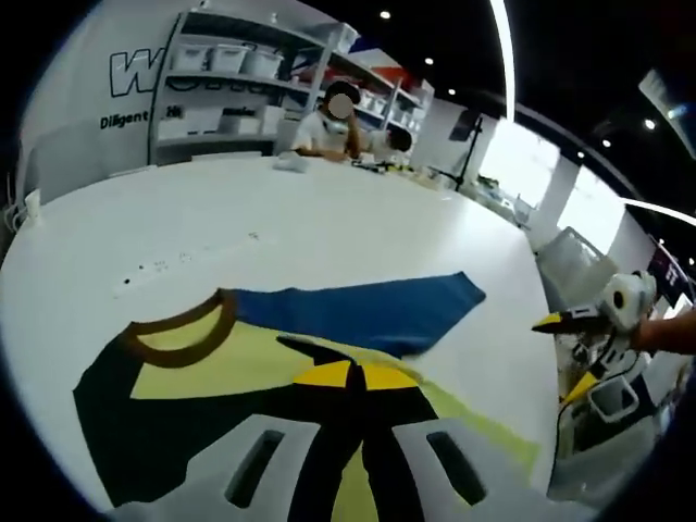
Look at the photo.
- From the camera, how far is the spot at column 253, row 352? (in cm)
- 19.7 centimeters
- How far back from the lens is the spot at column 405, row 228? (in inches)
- 23.2 inches
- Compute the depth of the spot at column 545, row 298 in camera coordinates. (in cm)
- 51.8 centimeters
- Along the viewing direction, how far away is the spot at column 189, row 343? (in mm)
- 175 millimeters
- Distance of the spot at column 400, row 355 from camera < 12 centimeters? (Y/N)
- N
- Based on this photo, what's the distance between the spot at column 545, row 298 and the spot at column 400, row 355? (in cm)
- 60.0 centimeters
